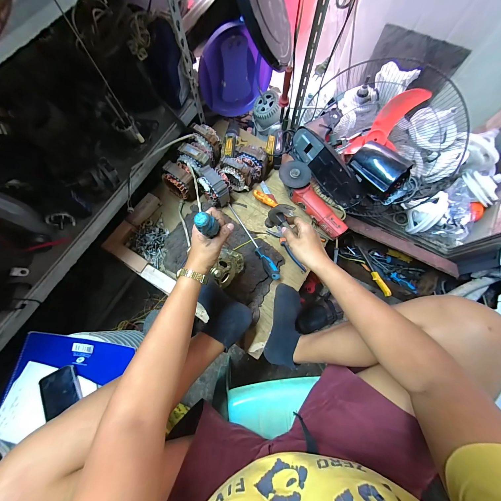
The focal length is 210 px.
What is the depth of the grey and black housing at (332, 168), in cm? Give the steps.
Edge pixels: (295, 131), (357, 204)
Physical size parallel to the image plane ≈ 30.8 cm
Size in the image = √((357 − 295)² + (204 − 131)²) = 96 px
Distance = focal length × physical size / size in the image = 210 × 30.8 / 96 = 67.4 cm
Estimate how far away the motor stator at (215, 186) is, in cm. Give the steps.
Edge pixels: (203, 166), (227, 204)
Physical size parallel to the image plane ≈ 14.8 cm
Size in the image = √((227 − 203)² + (204 − 166)²) = 45 px
Distance = focal length × physical size / size in the image = 210 × 14.8 / 45 = 69.1 cm
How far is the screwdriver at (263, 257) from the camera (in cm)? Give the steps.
Edge pixels: (228, 205), (279, 279)
Physical size parallel to the image plane ≈ 28.6 cm
Size in the image = √((279 − 228)² + (279 − 205)²) = 90 px
Distance = focal length × physical size / size in the image = 210 × 28.6 / 90 = 66.7 cm
